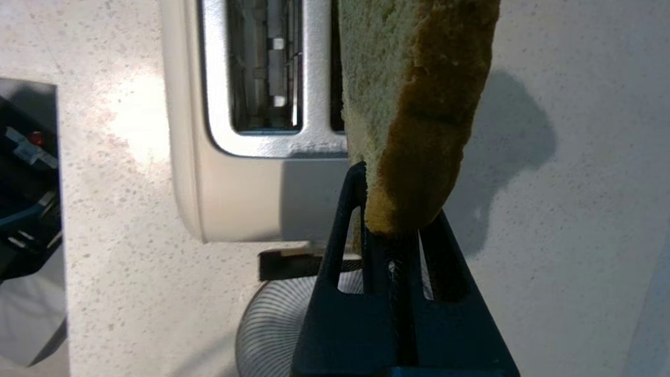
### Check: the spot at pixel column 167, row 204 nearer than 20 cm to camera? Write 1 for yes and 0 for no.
0

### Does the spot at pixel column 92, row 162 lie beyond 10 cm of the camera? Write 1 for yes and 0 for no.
1

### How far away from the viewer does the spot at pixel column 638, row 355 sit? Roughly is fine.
47 cm from the camera.

